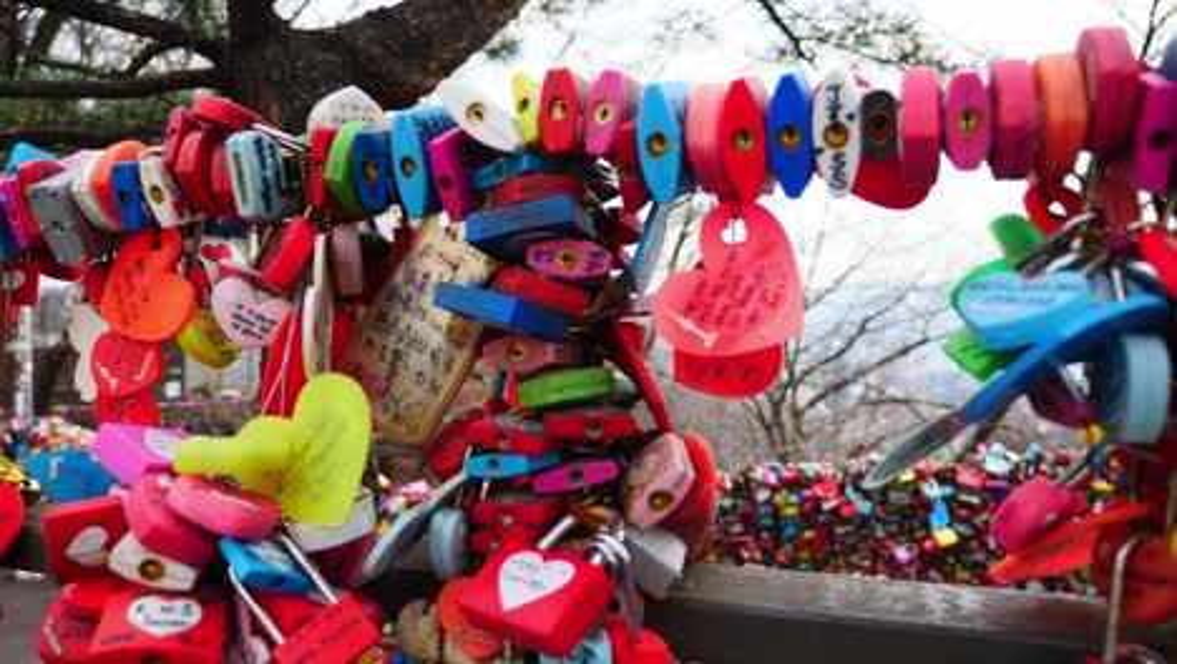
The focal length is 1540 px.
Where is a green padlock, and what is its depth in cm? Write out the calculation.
Position in the image: (567, 388)
Edges: (519, 396), (614, 381)
Span in pixels = √((614 - 519)² + (396 - 381)²) = 96 px
Actual span ≈ 4.2 cm
Depth = focal length · actual span / span in pixels = 1540 · 4.2 / 96 = 67.4 cm
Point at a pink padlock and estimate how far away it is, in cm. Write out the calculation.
Position in the image: (225, 509)
Edges: (167, 494), (277, 524)
Span in pixels = √((277 - 167)² + (524 - 494)²) = 114 px
Actual span ≈ 5.0 cm
Depth = focal length · actual span / span in pixels = 1540 · 5.0 / 114 = 67.5 cm
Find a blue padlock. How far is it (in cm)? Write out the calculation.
Position in the image: (499, 310)
Edges: (433, 293), (564, 330)
Span in pixels = √((564 - 433)² + (330 - 293)²) = 136 px
Actual span ≈ 5.8 cm
Depth = focal length · actual span / span in pixels = 1540 · 5.8 / 136 = 65.7 cm
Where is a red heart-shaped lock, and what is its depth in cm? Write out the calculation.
Position in the image: (733, 287)
Edges: (690, 353), (775, 220)
Span in pixels = √((775 - 690)² + (353 - 220)²) = 158 px
Actual span ≈ 6.5 cm
Depth = focal length · actual span / span in pixels = 1540 · 6.5 / 158 = 63.4 cm
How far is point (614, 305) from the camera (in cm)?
68.6
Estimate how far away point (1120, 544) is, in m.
0.61
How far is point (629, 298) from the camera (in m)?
0.69
